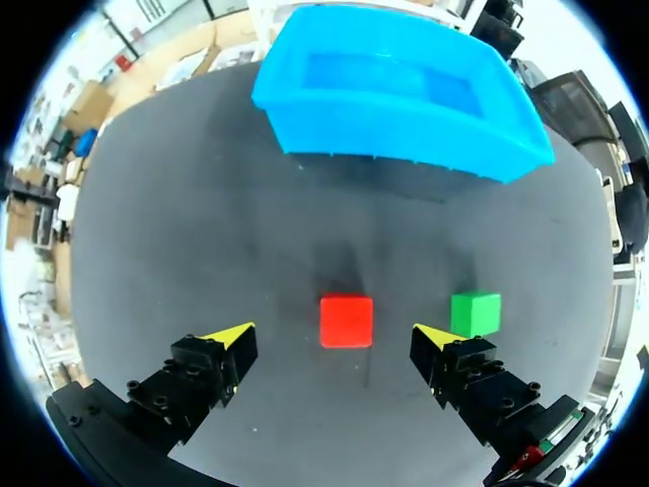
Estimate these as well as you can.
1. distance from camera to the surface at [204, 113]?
16.5cm
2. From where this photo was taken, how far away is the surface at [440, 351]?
6.9cm
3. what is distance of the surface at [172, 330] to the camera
14.0cm
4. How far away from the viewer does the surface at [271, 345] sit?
14.3cm
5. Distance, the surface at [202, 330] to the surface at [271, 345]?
6.1cm
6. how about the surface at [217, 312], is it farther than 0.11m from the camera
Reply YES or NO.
YES
